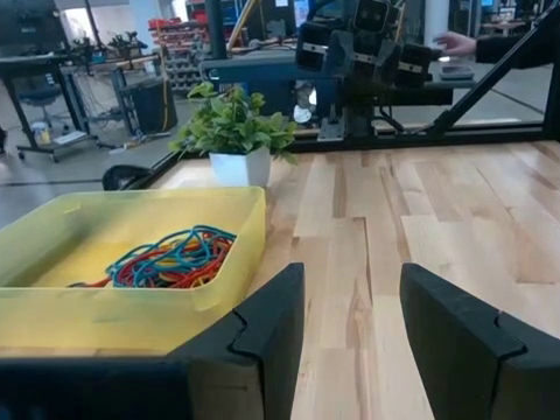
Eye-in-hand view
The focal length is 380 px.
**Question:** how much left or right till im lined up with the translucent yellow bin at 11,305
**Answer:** 22.5 cm to the left

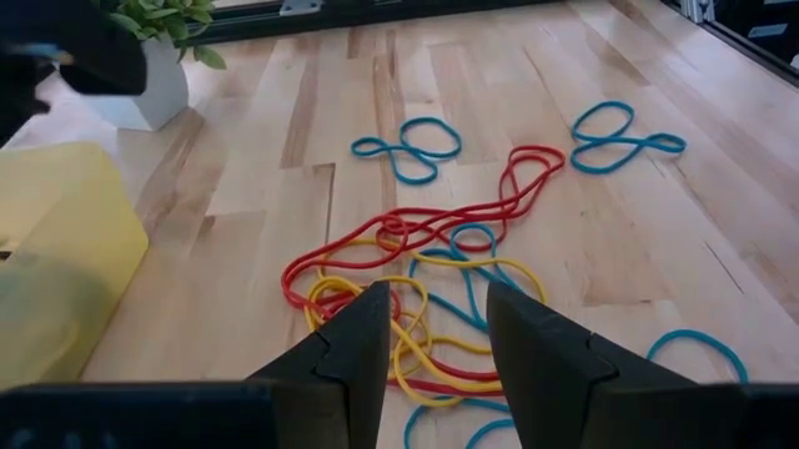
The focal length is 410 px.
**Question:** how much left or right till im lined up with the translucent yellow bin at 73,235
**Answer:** 17.0 cm to the left

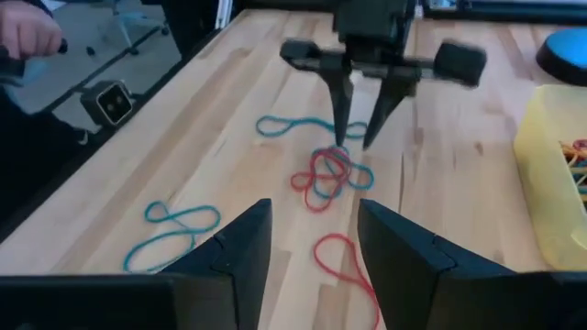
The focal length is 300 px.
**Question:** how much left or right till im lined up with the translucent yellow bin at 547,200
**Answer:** 20.5 cm to the right

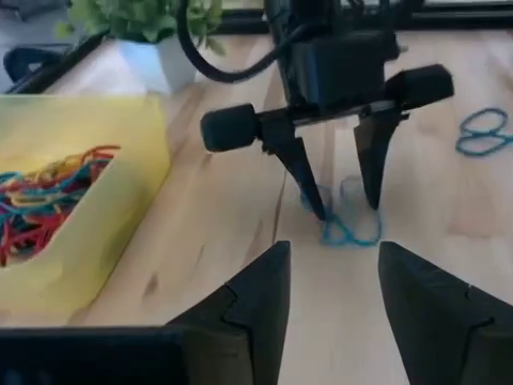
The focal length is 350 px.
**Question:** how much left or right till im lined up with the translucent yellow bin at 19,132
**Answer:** 30.3 cm to the left

